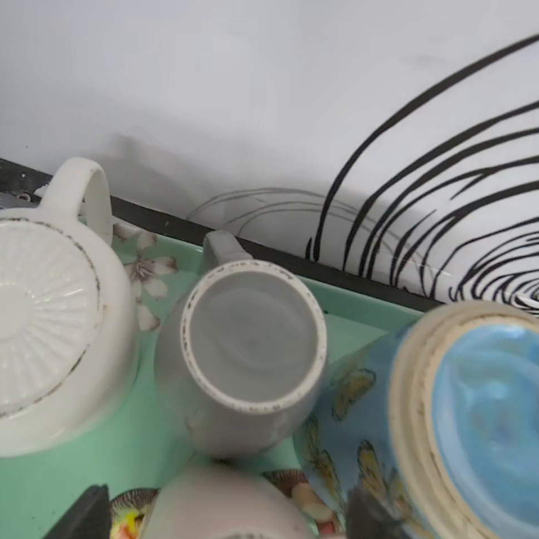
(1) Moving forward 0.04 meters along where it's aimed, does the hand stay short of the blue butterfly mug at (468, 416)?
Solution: No
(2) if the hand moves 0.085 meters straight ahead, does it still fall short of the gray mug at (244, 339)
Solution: No
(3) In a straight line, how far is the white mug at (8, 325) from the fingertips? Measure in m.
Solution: 0.099 meters
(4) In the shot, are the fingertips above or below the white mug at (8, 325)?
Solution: Below
